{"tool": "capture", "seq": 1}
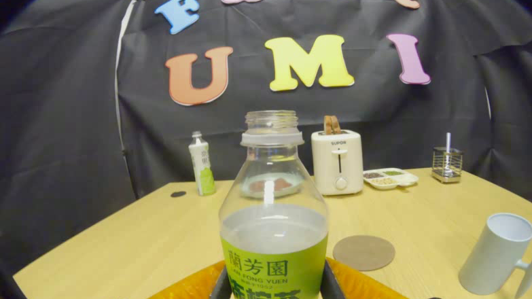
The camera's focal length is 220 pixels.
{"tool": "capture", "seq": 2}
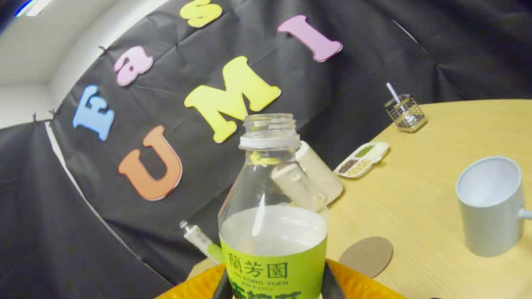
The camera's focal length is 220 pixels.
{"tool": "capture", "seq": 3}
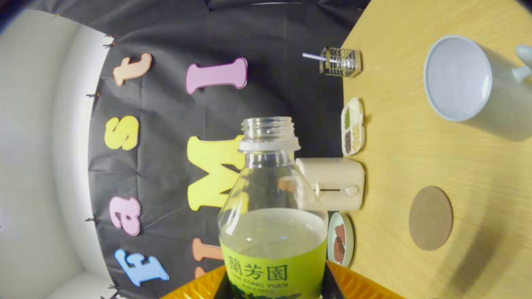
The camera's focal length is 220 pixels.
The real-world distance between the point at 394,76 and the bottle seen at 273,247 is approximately forty-seven centimetres.
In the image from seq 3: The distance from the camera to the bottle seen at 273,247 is eight centimetres.
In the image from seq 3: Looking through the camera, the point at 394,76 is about thirty-eight centimetres away.
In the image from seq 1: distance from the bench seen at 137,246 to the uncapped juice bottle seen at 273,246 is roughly thirty-nine centimetres
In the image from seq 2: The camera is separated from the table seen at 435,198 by twenty-six centimetres.
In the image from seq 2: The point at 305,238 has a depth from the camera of nine centimetres.
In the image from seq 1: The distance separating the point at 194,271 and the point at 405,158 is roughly eighty-seven centimetres.
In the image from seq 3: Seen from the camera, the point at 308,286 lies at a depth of nine centimetres.
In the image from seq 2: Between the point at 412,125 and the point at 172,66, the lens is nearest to the point at 412,125.
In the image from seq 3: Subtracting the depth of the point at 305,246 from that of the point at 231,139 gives seventy-nine centimetres.
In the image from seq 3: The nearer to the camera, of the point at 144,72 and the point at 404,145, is the point at 404,145.
